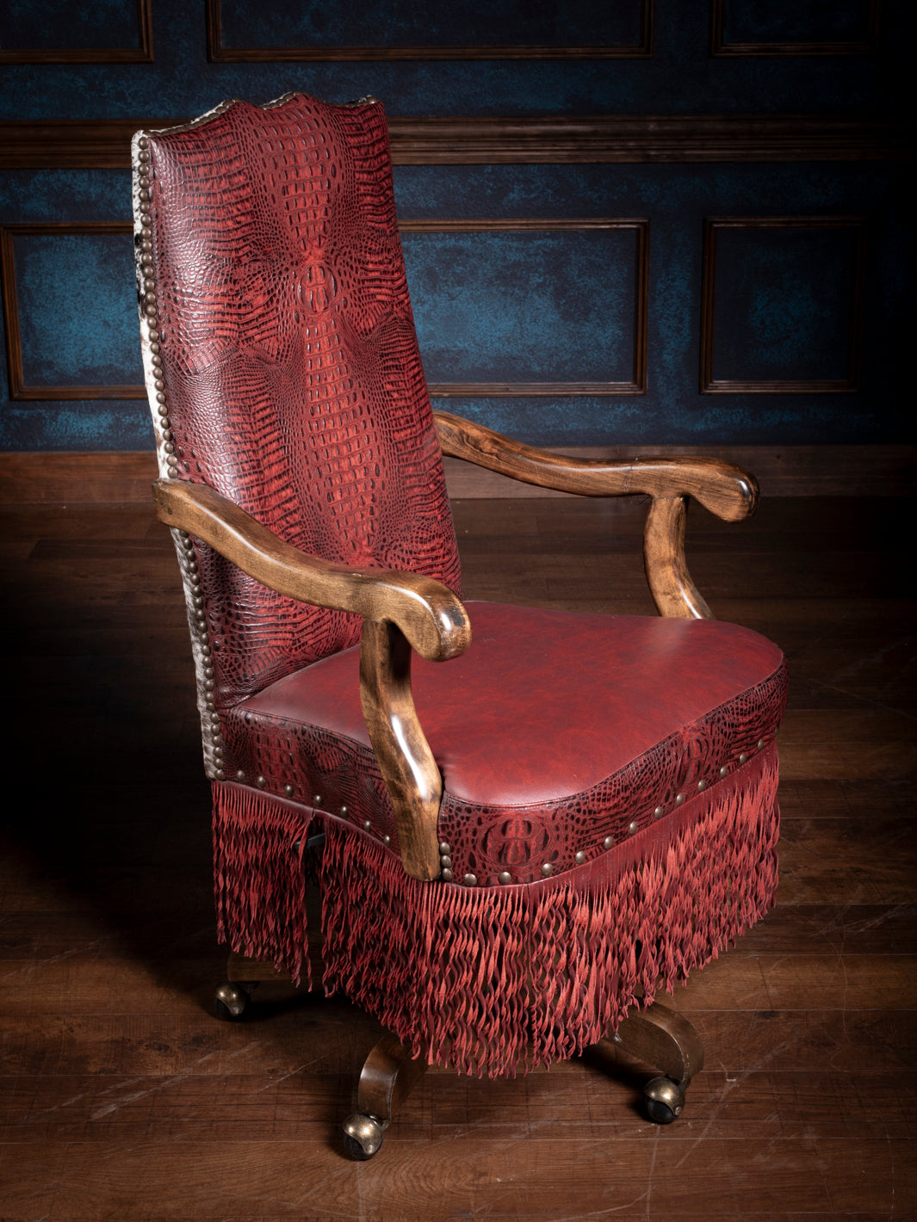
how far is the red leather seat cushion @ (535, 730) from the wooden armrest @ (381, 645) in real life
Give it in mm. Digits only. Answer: 205
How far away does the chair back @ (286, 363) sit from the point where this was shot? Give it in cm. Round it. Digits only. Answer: 268
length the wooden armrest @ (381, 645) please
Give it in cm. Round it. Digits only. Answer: 50
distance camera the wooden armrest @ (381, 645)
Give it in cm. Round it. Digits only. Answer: 232
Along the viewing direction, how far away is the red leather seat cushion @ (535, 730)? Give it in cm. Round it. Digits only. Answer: 237
